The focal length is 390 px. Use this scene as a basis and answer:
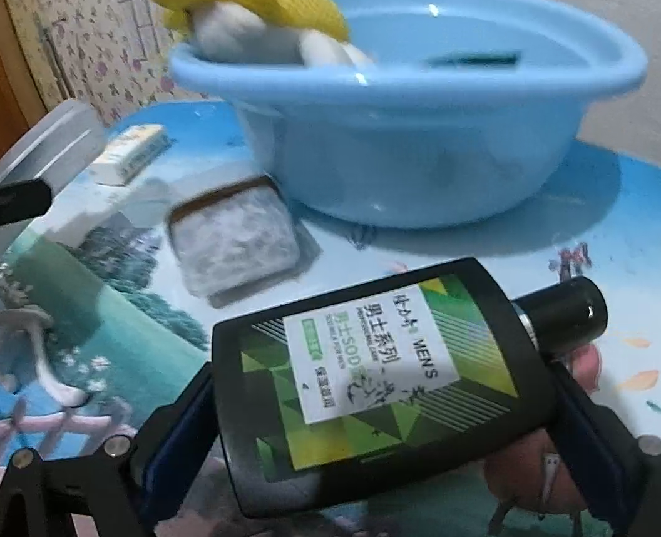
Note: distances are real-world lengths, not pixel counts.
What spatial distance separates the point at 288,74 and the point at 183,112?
0.309 m

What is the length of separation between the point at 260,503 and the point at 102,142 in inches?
7.23

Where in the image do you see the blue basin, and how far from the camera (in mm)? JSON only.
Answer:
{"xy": [407, 77], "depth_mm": 89}

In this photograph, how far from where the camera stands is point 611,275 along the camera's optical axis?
0.148 meters

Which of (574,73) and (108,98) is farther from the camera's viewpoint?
(108,98)

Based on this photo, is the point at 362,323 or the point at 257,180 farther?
the point at 257,180

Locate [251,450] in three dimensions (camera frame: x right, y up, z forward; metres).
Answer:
(-0.020, -0.044, 0.084)

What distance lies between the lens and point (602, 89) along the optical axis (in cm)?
8.7

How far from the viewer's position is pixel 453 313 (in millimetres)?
99

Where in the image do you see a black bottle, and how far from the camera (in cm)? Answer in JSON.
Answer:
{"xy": [376, 384], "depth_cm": 9.1}

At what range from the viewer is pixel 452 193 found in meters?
0.147

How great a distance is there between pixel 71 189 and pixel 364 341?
32.9 cm

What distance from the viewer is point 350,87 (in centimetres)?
9.3

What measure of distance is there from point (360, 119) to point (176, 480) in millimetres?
116

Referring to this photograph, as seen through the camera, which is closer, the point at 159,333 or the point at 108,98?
the point at 159,333

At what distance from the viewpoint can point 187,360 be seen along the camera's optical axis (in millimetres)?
154

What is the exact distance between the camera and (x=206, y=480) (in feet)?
0.388

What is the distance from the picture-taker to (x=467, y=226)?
7.22 inches

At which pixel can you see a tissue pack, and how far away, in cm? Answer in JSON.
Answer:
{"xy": [132, 153], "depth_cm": 26.6}

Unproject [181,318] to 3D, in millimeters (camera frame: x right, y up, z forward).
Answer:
(-70, -23, 170)
